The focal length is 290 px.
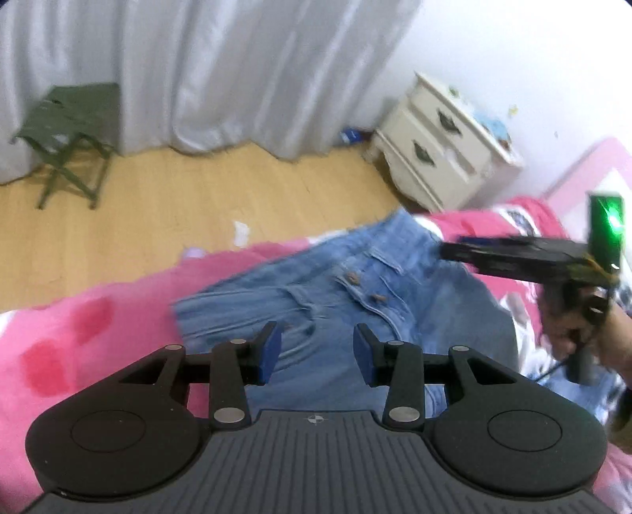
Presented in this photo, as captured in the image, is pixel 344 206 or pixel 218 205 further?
pixel 344 206

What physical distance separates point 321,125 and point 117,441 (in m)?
1.251

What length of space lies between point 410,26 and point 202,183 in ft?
3.442

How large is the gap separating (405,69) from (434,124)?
0.302 metres

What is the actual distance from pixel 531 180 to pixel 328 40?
1076 millimetres

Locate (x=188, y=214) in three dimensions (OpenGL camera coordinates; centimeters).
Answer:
(-40.0, 13.5, -83.8)

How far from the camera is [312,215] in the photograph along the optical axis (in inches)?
41.51

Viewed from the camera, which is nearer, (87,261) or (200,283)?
(200,283)

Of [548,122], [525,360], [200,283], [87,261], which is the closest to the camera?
[200,283]

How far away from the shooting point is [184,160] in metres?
0.950

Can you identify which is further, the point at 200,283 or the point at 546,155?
the point at 546,155

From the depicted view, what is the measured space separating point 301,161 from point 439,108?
0.627 meters

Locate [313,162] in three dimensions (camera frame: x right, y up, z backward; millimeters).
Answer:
(-22, 412, -1234)

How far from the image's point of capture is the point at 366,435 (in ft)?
0.179

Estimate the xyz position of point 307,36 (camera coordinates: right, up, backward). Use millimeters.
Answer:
(-36, 756, -801)

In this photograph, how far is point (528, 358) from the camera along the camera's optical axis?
0.366 m

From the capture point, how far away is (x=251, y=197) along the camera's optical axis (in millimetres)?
983

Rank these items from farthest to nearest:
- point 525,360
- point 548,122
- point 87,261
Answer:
point 548,122
point 87,261
point 525,360

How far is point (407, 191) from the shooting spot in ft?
4.123

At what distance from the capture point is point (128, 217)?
2.427 feet

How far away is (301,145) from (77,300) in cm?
113.9

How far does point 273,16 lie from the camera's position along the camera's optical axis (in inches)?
27.57

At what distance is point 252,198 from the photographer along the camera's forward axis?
3.216ft
